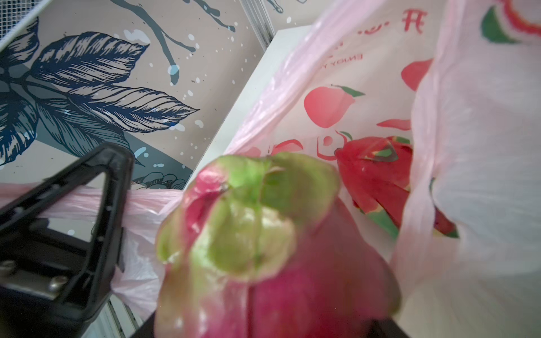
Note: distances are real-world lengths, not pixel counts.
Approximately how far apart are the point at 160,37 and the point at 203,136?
233mm

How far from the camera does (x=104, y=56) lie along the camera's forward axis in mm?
354

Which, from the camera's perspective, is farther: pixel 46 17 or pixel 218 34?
pixel 218 34

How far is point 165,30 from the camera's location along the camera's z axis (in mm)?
416

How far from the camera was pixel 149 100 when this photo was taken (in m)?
0.426

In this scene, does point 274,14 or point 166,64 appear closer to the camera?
point 166,64

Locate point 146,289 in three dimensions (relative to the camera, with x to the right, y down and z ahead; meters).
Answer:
(-0.071, 0.067, 0.109)

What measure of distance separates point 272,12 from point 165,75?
35.7 cm

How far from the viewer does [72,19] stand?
12.38 inches

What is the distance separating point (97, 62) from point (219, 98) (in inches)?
10.73

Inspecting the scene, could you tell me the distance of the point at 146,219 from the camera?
4.55 inches

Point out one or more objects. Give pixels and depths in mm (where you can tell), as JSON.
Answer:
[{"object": "twisted handle strip", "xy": [152, 201], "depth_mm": 117}, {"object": "dragon fruit", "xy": [263, 234]}]

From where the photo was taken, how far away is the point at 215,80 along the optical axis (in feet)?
1.765

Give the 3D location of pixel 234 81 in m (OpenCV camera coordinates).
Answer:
(-0.108, -0.245, 0.586)

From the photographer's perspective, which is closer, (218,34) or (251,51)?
(218,34)

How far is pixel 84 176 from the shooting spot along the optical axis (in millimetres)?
105

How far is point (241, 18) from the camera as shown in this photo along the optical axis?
1.801 ft

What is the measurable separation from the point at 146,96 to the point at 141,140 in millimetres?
93
